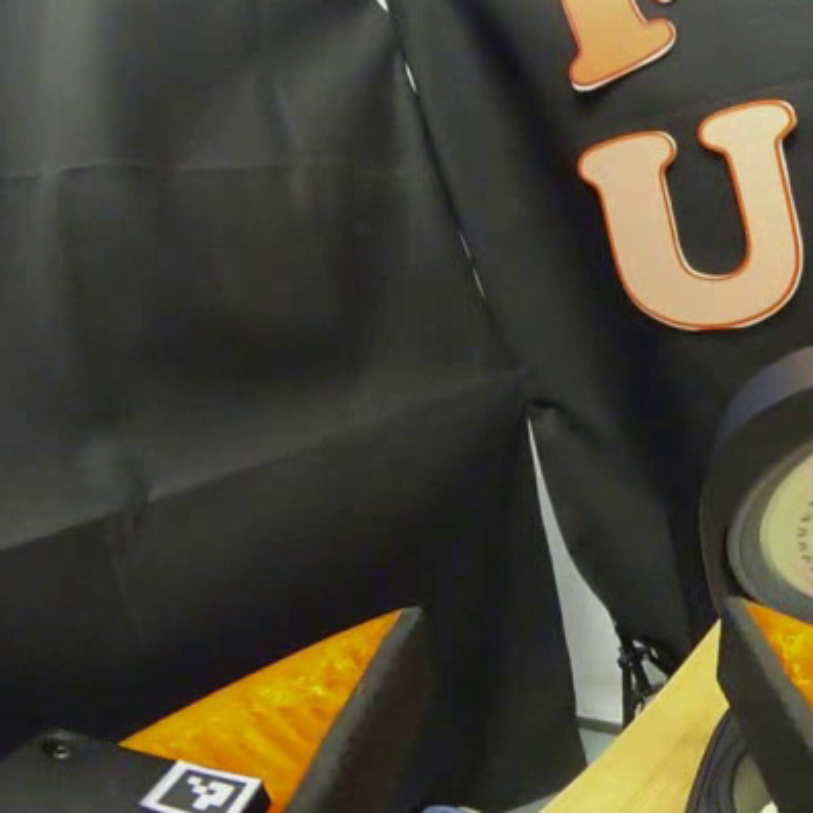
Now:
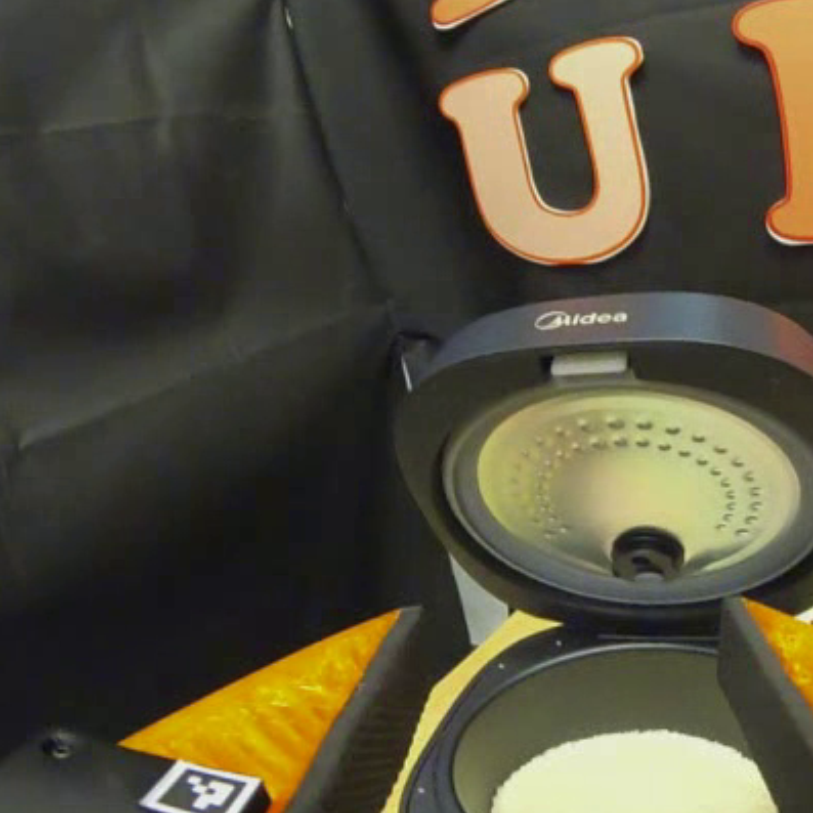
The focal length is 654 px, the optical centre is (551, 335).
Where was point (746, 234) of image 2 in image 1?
out of view
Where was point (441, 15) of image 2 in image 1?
[580, 76]
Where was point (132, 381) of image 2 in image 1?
[269, 436]
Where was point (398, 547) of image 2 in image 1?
[522, 615]
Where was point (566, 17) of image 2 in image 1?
[711, 80]
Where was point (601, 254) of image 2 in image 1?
[751, 318]
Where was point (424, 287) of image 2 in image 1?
[554, 357]
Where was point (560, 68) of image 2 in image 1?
[709, 131]
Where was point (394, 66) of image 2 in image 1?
[522, 130]
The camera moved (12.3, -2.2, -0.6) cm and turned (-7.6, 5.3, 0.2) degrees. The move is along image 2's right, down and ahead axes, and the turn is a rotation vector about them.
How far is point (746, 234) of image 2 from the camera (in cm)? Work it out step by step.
Match in image 1: out of view, so can't triangulate
Depth ≈ 72.8 cm
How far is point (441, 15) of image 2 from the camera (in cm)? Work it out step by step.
Match in image 1: (580, 76)
Lens distortion: too large to triangulate
Depth ≈ 86.6 cm
